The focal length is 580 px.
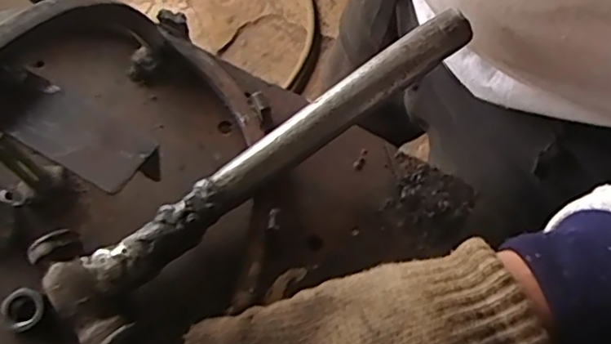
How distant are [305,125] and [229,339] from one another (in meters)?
0.106

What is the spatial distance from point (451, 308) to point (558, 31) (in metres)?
0.160

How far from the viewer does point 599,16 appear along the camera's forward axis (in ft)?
0.862

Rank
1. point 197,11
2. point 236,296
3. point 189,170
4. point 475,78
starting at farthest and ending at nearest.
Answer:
point 197,11
point 475,78
point 189,170
point 236,296

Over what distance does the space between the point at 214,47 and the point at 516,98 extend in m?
1.056

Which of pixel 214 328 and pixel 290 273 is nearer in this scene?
pixel 214 328

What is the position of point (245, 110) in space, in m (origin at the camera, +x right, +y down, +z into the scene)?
(-0.031, -0.032, 0.307)

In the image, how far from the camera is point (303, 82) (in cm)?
131.3

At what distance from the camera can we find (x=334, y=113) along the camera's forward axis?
280 millimetres

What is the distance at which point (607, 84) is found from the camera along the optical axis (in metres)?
0.315

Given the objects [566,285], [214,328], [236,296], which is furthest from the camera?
[236,296]

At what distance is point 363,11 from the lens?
59.1 cm

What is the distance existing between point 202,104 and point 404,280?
15.9cm

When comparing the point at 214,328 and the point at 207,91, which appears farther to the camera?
the point at 207,91

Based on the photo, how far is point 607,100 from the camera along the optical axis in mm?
331

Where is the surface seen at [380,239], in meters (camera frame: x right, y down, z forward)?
(0.038, 0.034, 0.291)

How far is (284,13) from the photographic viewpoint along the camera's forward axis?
4.540 ft

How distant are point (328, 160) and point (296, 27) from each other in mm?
1114

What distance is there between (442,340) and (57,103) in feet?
0.521

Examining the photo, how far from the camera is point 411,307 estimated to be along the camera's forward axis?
204mm

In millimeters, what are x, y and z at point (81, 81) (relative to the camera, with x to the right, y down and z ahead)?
(-120, -49, 317)

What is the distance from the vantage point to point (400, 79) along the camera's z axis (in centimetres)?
29.1

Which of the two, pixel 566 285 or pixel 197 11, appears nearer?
pixel 566 285
